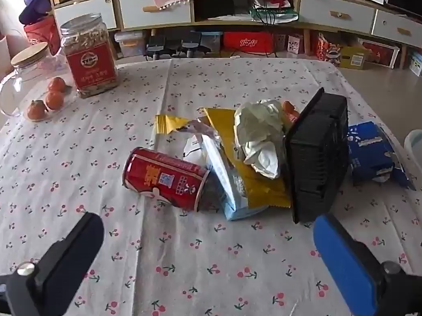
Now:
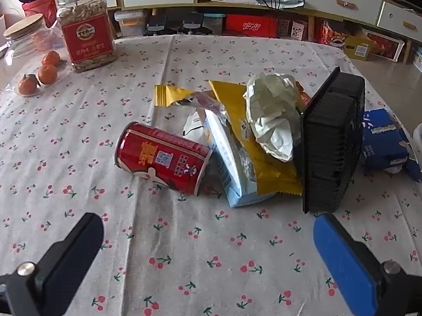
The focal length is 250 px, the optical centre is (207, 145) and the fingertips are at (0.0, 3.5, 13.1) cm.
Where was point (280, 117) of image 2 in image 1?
[265, 140]
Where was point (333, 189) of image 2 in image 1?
[319, 201]
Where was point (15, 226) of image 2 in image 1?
[32, 242]
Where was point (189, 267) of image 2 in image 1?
[192, 274]
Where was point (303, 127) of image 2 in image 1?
[286, 149]
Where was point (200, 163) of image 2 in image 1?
[198, 183]
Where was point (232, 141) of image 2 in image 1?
[225, 162]
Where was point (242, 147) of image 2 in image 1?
[234, 167]
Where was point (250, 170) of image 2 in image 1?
[242, 187]
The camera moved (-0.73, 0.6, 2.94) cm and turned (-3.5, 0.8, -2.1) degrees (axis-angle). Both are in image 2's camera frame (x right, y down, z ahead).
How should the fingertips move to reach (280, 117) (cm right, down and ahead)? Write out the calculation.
Match in image 1: (265, 140)
Lens distortion: too large to triangulate
Depth ≈ 18.4 cm
Right of the camera ≈ 5.6 cm
Down from the camera ≈ -2.1 cm
From the fingertips = (right, down, depth) - fingertips = (5.6, -2.1, 18.4) - (0.0, 3.5, 13.1) = (5.6, -5.6, 5.3) cm
Between the fingers? no
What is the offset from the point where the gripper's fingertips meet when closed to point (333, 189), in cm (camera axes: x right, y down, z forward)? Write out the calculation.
Match in image 1: (319, 201)
Lens distortion: too large to triangulate
Depth ≈ 19.5 cm
Right of the camera ≈ 11.1 cm
Down from the camera ≈ 3.8 cm
From the fingertips = (right, down, depth) - fingertips = (11.1, 3.8, 19.5) - (0.0, 3.5, 13.1) = (11.1, 0.3, 6.4) cm
Between the fingers? no
